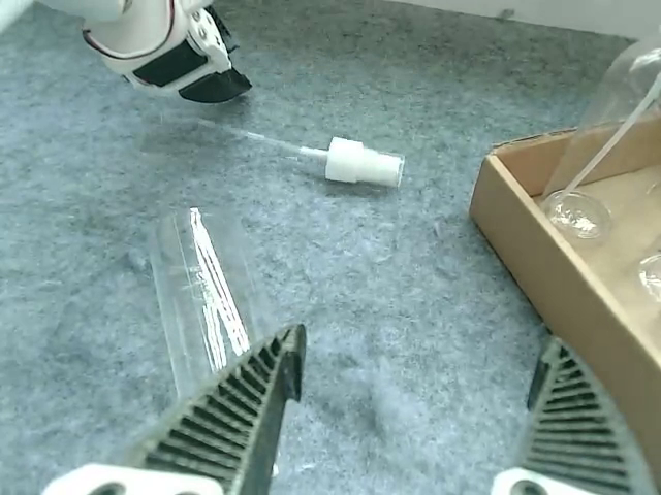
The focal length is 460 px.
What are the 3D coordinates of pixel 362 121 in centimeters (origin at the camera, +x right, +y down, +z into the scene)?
(1.3, -8.2, 30.0)

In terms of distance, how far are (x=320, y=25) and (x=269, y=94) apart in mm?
99

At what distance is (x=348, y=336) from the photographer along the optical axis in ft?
0.674

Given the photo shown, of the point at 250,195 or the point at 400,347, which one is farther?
the point at 250,195

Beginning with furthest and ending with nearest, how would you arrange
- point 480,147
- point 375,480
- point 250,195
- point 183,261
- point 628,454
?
point 480,147, point 250,195, point 183,261, point 375,480, point 628,454

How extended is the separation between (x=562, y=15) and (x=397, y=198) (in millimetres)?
248

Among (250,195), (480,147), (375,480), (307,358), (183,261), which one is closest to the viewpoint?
(375,480)

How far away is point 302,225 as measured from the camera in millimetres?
244

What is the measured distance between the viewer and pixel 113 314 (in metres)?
0.208

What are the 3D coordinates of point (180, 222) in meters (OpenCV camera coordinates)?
(-0.084, -0.014, 0.242)

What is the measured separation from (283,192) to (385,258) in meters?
0.070

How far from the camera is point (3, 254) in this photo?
226 mm

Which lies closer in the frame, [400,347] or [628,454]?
[628,454]

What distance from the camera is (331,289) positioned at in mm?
220

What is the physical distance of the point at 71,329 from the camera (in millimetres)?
203

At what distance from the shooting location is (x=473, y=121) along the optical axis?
0.304m

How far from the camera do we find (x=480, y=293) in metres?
0.221

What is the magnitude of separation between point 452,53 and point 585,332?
24.6 cm

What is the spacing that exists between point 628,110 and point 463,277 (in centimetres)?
10.0

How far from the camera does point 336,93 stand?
0.318 metres

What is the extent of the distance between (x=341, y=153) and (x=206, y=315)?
0.112 m

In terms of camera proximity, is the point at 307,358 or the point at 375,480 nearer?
the point at 375,480

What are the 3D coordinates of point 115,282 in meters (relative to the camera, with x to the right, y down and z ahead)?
(-0.106, 0.016, 0.218)
